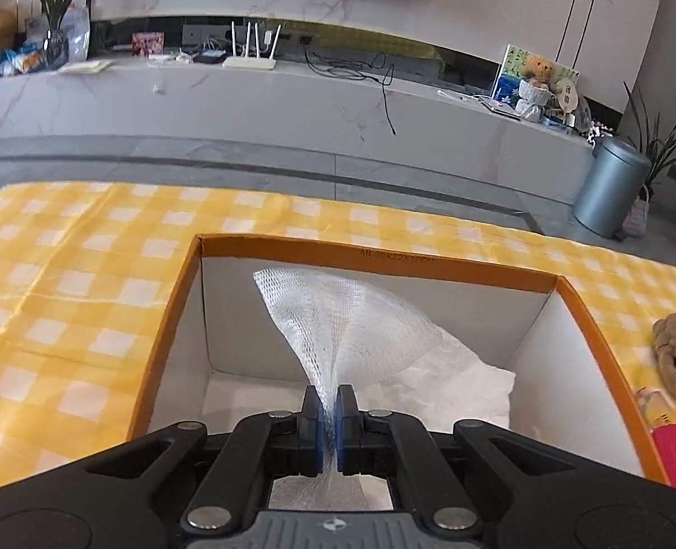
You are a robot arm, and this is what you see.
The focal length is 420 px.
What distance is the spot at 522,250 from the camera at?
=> 46.6 cm
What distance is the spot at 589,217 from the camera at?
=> 153.7 cm
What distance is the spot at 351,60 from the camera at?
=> 156.0 cm
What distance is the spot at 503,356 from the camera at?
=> 25.6 cm
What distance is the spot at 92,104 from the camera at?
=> 136.7 cm
